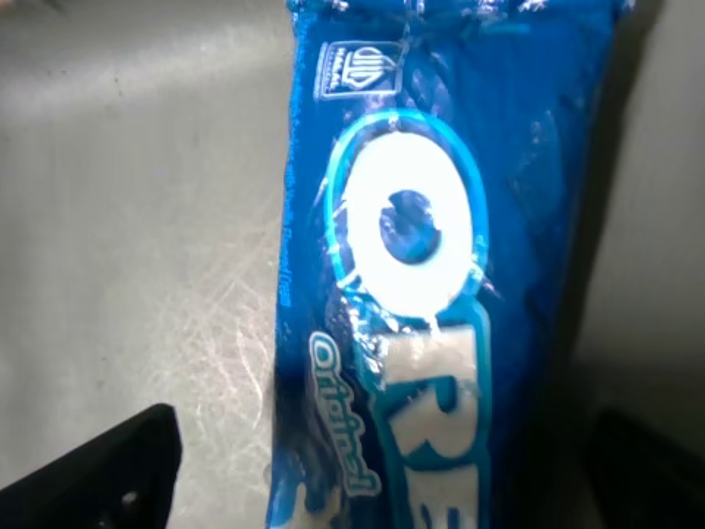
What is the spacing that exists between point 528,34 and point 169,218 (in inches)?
3.53

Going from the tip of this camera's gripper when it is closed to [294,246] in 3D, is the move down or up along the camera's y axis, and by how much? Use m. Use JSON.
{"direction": "up", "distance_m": 0.037}

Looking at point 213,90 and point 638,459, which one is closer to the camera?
point 638,459

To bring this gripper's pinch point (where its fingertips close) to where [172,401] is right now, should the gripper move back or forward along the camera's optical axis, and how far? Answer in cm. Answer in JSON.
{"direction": "forward", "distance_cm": 2.7}

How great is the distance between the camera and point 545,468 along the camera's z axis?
0.307ft

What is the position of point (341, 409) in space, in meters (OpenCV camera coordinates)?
(-0.002, 0.023, 0.077)

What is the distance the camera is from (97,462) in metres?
0.075

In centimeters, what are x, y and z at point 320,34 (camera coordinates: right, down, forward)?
(-0.5, -3.8, 7.8)

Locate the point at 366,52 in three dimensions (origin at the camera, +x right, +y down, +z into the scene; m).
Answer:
(0.002, -0.033, 0.074)

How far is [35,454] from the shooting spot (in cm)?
13.7

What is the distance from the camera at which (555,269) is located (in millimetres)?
73

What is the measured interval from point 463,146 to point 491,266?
1.8cm

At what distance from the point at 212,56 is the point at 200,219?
38 mm

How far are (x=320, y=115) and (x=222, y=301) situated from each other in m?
0.057

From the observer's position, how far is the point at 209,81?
0.376 feet

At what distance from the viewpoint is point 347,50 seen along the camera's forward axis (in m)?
0.076

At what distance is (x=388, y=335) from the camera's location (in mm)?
73

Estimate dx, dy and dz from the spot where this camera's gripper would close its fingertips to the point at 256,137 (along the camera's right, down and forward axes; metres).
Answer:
(-0.027, -0.063, 0.016)

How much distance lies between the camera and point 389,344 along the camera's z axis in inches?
2.89

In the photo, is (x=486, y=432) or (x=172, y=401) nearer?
(x=486, y=432)

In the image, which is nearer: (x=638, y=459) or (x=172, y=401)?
(x=638, y=459)

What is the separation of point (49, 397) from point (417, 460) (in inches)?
4.35

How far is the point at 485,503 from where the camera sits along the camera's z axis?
7.4 cm

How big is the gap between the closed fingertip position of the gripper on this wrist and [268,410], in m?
0.031

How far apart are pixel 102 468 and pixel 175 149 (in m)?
0.073
